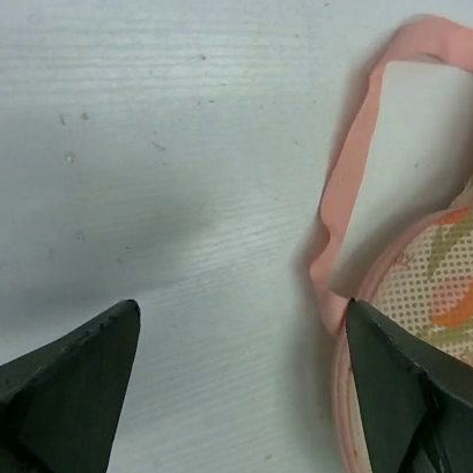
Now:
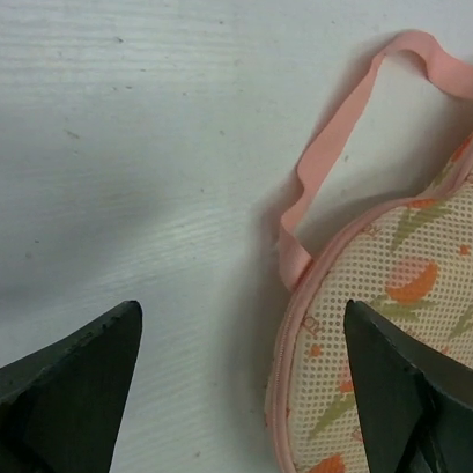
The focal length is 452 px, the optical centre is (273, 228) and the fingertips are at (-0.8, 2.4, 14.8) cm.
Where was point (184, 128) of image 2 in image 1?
[260, 139]
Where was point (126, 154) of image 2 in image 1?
[207, 165]
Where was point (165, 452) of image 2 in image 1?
[239, 453]
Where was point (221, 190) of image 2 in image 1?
[294, 198]
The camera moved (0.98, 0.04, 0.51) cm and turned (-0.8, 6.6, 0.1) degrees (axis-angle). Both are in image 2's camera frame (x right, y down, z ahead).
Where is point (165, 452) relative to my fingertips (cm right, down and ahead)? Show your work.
Match in image 1: (239, 453)
Lens distortion: small
With the camera's turn undone = (239, 453) rotated by (0.8, -6.6, -0.1) degrees = (187, 449)
Shift in x = 187 − 165 = 22 px
Pixels from centre = 187 − 273 = -86 px
Depth = (focal length × move right − pixels from centre × move ahead) ÷ shift = (452 × 0.98 − (-86) × 0.51) ÷ 22 = (442.96 − (-43.86)) ÷ 22 = 486.82 ÷ 22 = 22.1 cm
Right of the camera = (x − centre x) × depth ÷ focal length = (165 − 273) × 22.1 ÷ 452 = -5.3 cm
Down from the camera = (y − centre y) × depth ÷ focal length = (452 − 228) × 22.1 ÷ 452 = 11.0 cm
From the fingertips = (right, down, depth) − fingertips = (-5.3, 11.0, 22.1) − (-0.8, 2.4, 14.8) = (-4.5, 8.6, 7.3) cm
Would closing now pinch that exact spot? no
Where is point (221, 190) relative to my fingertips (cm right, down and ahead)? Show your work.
Match in image 1: (294, 198)
Lens distortion: small
With the camera's turn undone = (294, 198) rotated by (0.8, -6.6, -0.1) degrees = (242, 192)
Shift in x = 242 − 221 = 21 px
Pixels from centre = 242 − 273 = -31 px
Depth = (focal length × move right − pixels from centre × move ahead) ÷ shift = (452 × 0.98 − (-31) × 0.51) ÷ 21 = (442.96 − (-15.81)) ÷ 21 = 458.77 ÷ 21 = 21.8 cm
Right of the camera = (x − centre x) × depth ÷ focal length = (221 − 273) × 21.8 ÷ 452 = -2.5 cm
Down from the camera = (y − centre y) × depth ÷ focal length = (190 − 228) × 21.8 ÷ 452 = -1.8 cm
From the fingertips = (right, down, depth) − fingertips = (-2.5, -1.8, 21.8) − (-0.8, 2.4, 14.8) = (-1.7, -4.2, 7.0) cm
Would closing now pinch that exact spot? no
